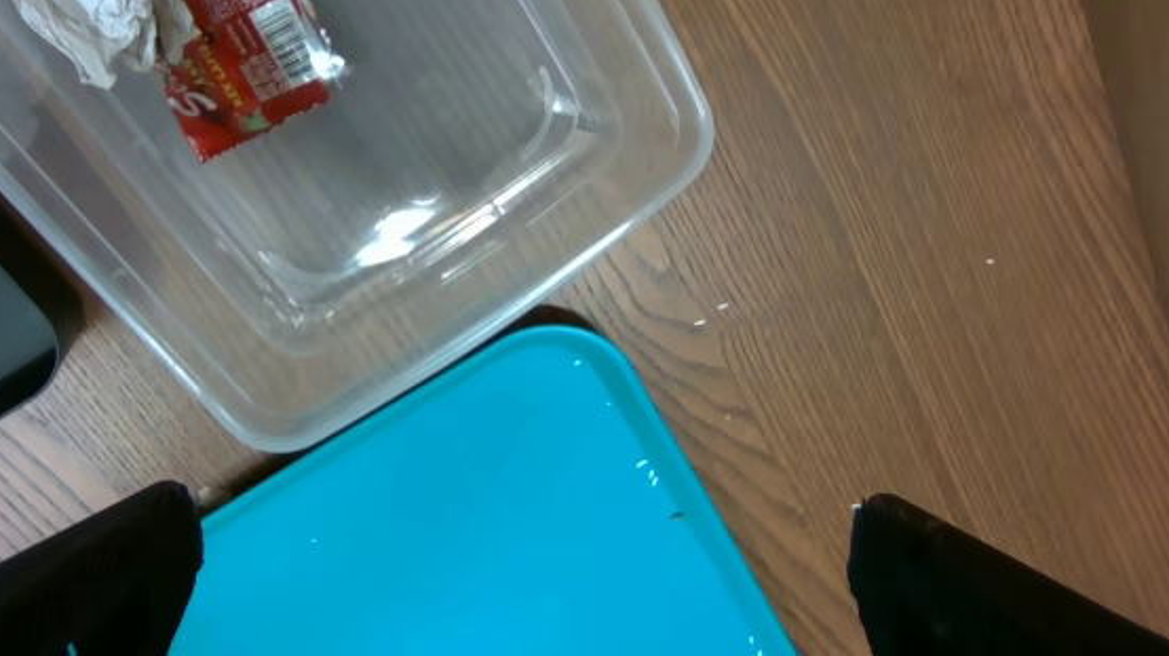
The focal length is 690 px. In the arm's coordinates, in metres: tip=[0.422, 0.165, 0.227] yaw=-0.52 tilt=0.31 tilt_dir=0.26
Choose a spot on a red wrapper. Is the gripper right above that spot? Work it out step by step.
Red wrapper: at (252, 74)
Where the gripper would land: (415, 233)
Gap right in the picture: about -0.061 m
Gap up in the picture: about 0.068 m
Picture right, in the arm's axes = (cos(yaw), sin(yaw)) = (cos(-0.52), sin(-0.52)) = (0.868, -0.497)
Picture up, in the arm's axes = (-sin(yaw), cos(yaw)) = (0.497, 0.868)
Move = gap right * picture right + gap up * picture up = -0.061 * (0.868, -0.497) + 0.068 * (0.497, 0.868) = (-0.019, 0.089) m
Goal = tip + move = (0.422, 0.165) + (-0.019, 0.089) = (0.403, 0.254) m
Distance to move = sqrt((-0.019)^2 + 0.089^2) = 0.091 m
Lined up (within 0.02 m)? 0.091 >= 0.02, so no
